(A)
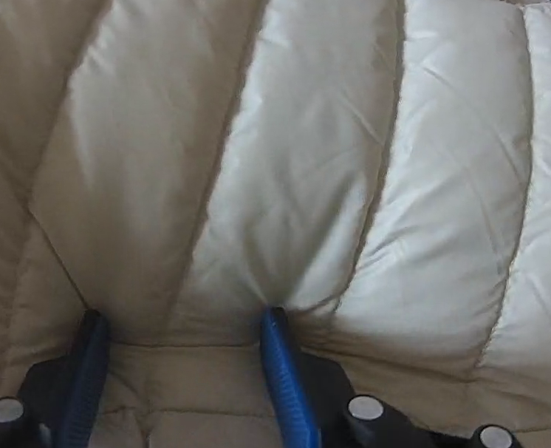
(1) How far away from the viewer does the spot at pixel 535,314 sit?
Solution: 0.107m
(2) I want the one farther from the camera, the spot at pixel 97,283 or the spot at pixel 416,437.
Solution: the spot at pixel 97,283
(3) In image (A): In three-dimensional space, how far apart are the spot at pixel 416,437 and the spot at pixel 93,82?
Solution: 0.108m
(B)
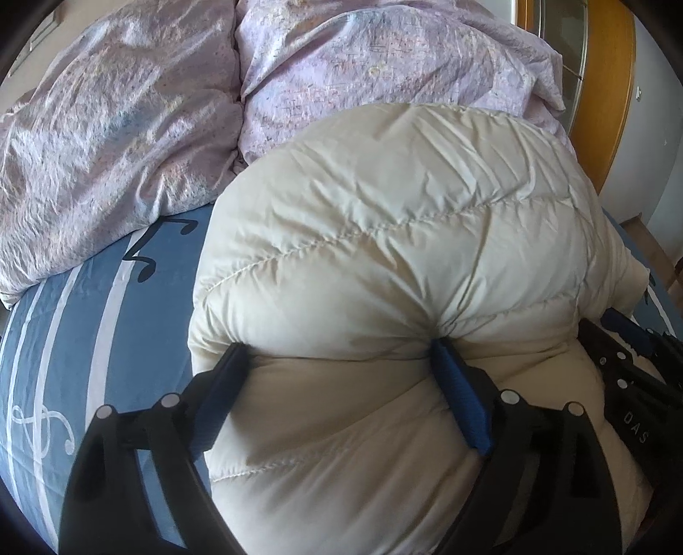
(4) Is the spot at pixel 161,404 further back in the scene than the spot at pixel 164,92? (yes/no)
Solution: no
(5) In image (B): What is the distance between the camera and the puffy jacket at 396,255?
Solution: 0.087m
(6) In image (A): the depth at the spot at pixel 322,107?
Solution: 0.111m
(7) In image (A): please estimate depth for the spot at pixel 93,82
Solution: 0.106m
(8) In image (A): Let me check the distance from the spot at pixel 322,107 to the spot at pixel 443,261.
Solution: 0.048m
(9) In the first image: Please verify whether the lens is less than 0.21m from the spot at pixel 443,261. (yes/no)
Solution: yes
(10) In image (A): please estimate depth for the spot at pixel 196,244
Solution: 0.108m
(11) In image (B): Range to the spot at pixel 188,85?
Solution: 0.196m
